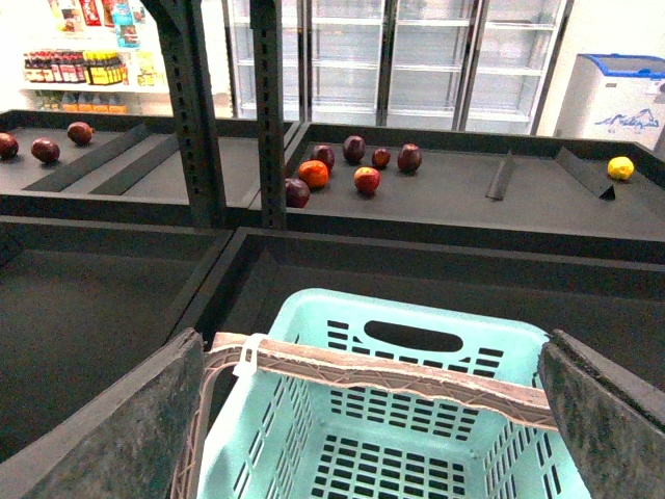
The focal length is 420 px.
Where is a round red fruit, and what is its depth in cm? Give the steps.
Location: (366, 180)
Opposite edges: (367, 166), (367, 195)
Span in pixels = 195 - 166 = 29 px
Real span ~ 8.4 cm
Distance = focal length * real span / span in pixels = 420 * 8.4 / 29 = 121.7 cm
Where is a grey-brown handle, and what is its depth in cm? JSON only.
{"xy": [416, 377], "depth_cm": 23.9}
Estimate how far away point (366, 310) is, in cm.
46.7
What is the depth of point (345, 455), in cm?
50.4
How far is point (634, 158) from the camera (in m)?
1.377
